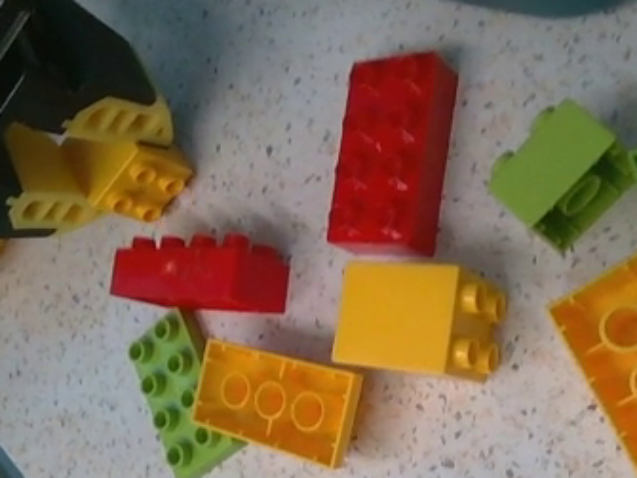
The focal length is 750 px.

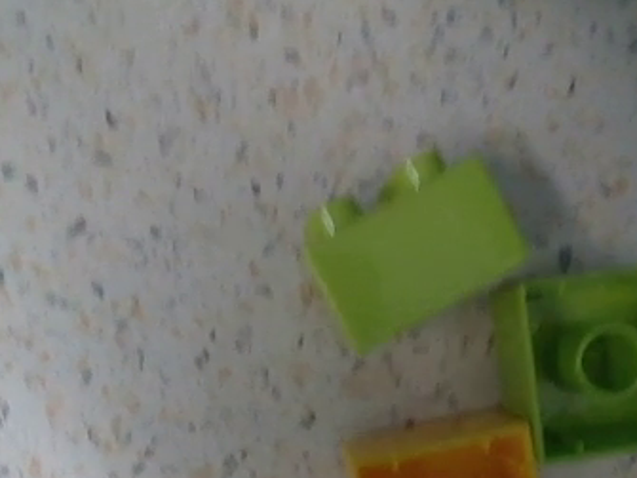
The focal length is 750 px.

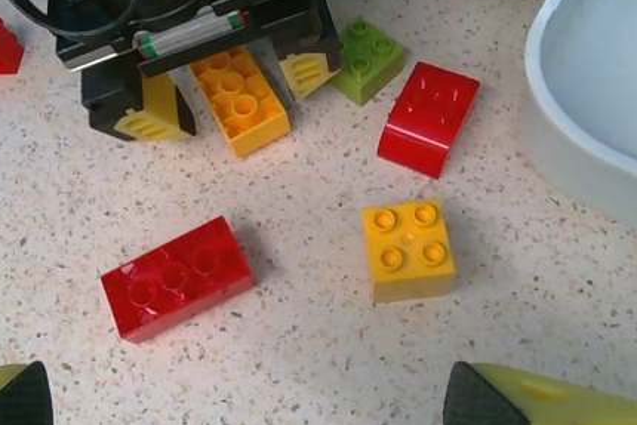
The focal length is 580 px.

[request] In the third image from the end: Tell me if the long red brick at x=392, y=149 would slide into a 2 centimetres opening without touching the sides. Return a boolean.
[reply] false
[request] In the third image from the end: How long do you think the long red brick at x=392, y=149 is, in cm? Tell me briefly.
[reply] Best guess, 6.4 centimetres.
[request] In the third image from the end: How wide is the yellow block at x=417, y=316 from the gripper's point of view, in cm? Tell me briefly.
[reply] Somewhere near 3.1 centimetres.
